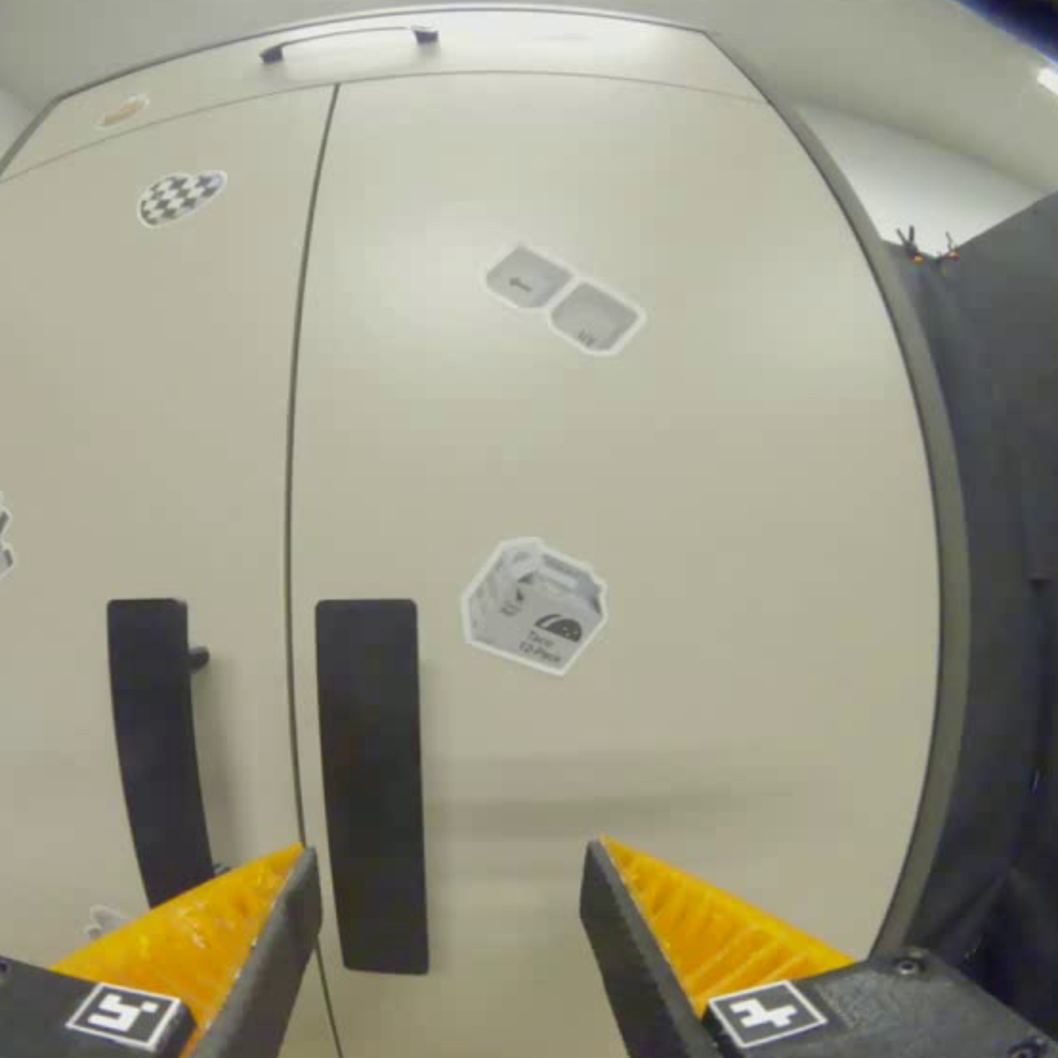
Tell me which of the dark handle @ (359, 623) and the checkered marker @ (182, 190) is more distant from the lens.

the checkered marker

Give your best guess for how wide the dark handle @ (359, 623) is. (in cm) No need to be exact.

3cm

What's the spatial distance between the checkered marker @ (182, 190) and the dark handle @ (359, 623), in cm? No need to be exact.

27cm

